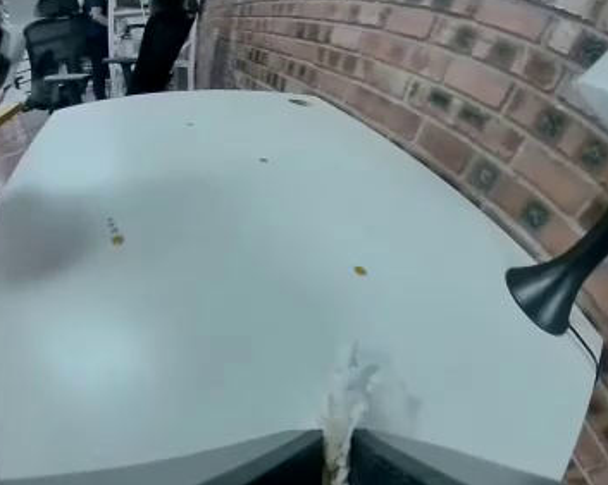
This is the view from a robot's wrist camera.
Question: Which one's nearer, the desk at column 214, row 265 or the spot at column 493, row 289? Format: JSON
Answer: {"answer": "desk at column 214, row 265"}

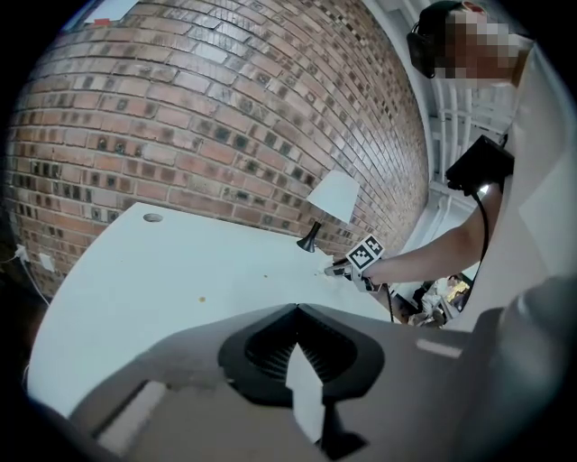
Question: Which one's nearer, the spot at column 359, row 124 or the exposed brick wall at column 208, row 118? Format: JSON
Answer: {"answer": "exposed brick wall at column 208, row 118"}

